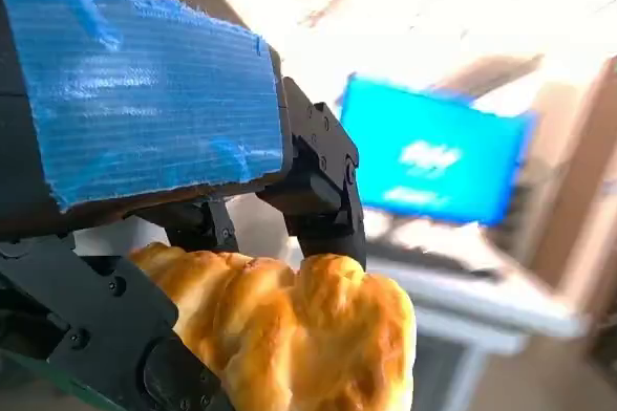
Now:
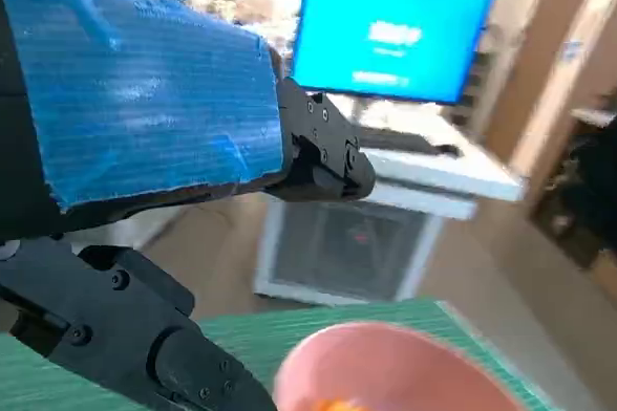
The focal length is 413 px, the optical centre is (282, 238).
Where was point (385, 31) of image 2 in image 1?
[421, 153]
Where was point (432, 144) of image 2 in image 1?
[472, 268]
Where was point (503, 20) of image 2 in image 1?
[541, 154]
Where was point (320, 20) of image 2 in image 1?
[355, 138]
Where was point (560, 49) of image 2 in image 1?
[599, 188]
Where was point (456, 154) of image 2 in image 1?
[498, 280]
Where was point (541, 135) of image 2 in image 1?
[591, 270]
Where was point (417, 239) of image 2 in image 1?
[455, 373]
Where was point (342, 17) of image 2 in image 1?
[378, 137]
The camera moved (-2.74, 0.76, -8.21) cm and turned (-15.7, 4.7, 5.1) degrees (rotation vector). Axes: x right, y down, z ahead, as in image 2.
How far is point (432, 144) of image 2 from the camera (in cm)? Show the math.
In image 1: (472, 268)
Lens distortion: small
With the camera's turn undone = (472, 268) rotated by (15.7, -4.7, -5.1) degrees = (433, 139)
Disparity in y = 139 - 144 = -5 px, too small to triangulate
Depth by eye ≈ 127.1 cm
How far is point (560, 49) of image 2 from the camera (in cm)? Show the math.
In image 1: (599, 188)
Lens distortion: small
With the camera's turn undone = (599, 188) rotated by (15.7, -4.7, -5.1) degrees = (560, 45)
Disparity in y = 45 - 49 = -4 px, too small to triangulate
Depth by eye ≈ 286.2 cm
